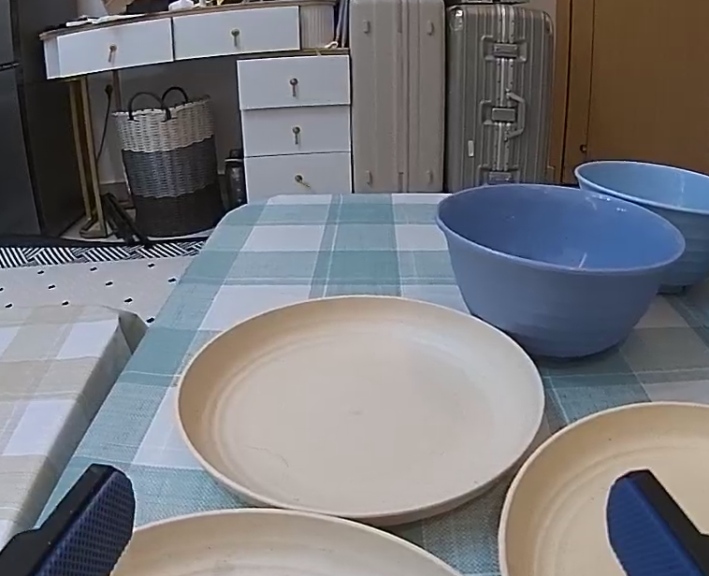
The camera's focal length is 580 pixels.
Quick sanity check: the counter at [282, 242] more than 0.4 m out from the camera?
yes
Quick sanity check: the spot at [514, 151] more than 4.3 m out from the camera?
no
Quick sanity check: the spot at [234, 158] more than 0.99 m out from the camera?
yes
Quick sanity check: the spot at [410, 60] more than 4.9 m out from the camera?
no
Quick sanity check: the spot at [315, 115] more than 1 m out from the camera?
yes
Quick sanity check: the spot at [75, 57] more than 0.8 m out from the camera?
yes
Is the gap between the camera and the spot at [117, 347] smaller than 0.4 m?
no
